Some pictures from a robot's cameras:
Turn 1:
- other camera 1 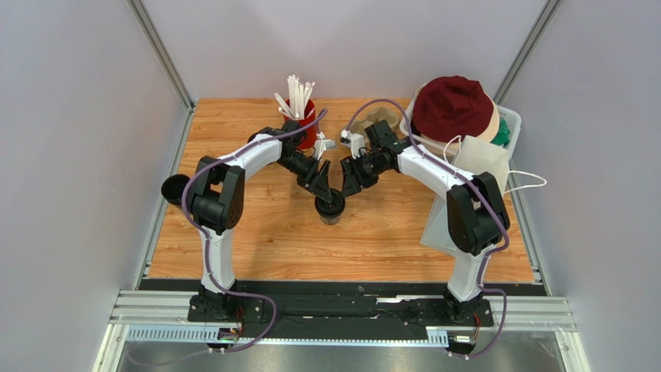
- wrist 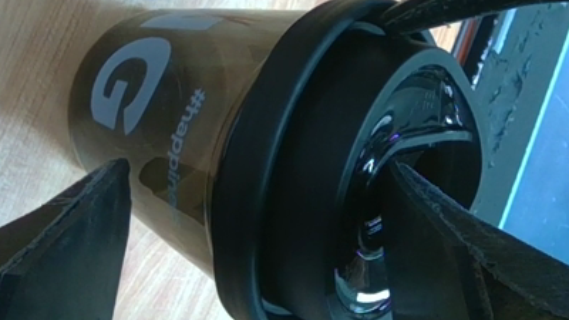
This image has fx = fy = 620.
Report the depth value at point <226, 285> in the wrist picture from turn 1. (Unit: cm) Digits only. 12.9
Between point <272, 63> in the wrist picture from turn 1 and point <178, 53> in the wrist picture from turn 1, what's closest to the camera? point <272, 63> in the wrist picture from turn 1
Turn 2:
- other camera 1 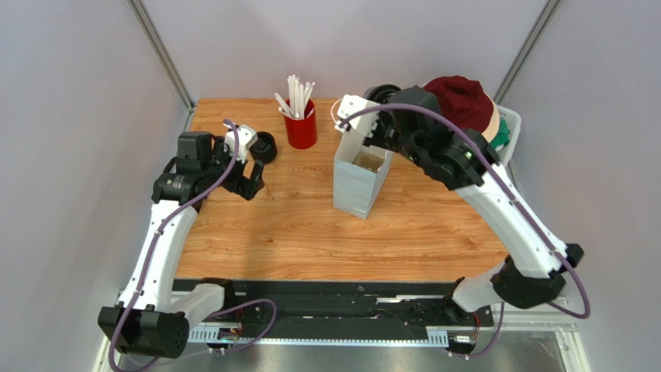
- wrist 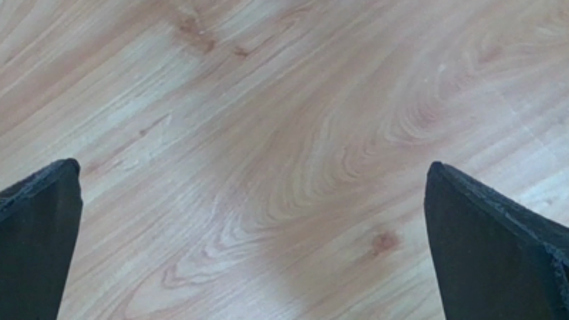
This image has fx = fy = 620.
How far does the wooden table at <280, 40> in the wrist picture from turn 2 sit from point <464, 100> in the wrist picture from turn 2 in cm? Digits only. 11.5
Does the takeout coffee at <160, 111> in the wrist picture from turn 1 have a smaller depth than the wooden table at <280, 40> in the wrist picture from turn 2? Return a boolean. True
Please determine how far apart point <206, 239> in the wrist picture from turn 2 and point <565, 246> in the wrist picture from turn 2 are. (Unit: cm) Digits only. 29.3
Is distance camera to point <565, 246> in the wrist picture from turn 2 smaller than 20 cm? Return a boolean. True
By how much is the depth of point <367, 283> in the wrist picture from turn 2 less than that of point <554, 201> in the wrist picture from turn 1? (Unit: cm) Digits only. 20.1
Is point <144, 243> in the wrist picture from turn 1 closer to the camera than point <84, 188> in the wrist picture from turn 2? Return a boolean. True
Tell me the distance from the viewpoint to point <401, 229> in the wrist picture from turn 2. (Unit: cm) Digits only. 37.5
